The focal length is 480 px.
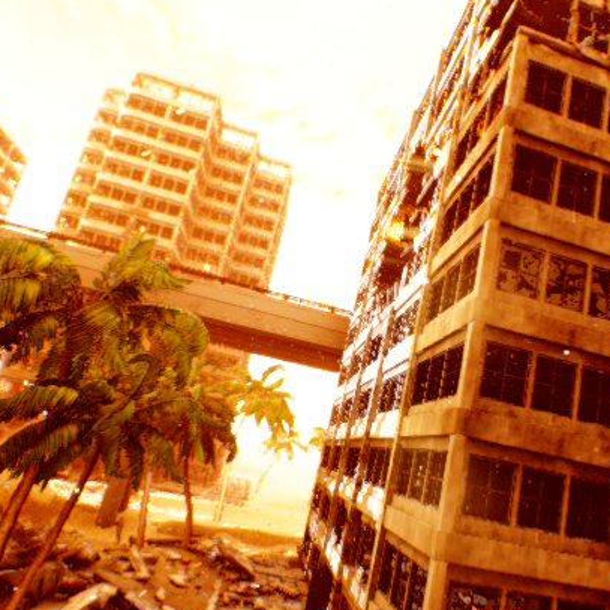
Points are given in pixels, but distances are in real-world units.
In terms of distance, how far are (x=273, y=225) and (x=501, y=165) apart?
60.6m

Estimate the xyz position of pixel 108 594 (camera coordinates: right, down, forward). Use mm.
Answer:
(-6926, 10392, 17189)

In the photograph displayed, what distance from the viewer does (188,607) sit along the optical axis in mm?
20325

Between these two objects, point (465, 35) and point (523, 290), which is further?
point (465, 35)

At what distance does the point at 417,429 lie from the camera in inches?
560

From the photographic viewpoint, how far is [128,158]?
62.3 metres

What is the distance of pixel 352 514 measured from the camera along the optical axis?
1977 cm

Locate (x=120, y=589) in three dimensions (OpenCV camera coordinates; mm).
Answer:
(-6851, 10780, 18071)

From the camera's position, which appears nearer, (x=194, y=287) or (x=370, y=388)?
(x=370, y=388)

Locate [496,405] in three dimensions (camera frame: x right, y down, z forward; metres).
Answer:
(4.99, 2.61, 11.67)

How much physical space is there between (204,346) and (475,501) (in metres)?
14.0

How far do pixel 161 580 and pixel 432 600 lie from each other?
16.6 m

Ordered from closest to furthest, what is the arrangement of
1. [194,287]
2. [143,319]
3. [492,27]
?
[143,319], [492,27], [194,287]

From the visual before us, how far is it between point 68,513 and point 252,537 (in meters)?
32.7

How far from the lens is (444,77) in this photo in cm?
2502

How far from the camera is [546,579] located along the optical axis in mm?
10427

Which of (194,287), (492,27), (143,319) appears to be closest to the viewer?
(143,319)

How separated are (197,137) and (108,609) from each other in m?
56.7

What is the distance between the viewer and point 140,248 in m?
15.4

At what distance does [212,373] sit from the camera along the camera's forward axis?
6605 centimetres

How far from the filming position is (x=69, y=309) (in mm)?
13910

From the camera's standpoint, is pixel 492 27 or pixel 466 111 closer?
pixel 466 111

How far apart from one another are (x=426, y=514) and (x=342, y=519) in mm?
13720
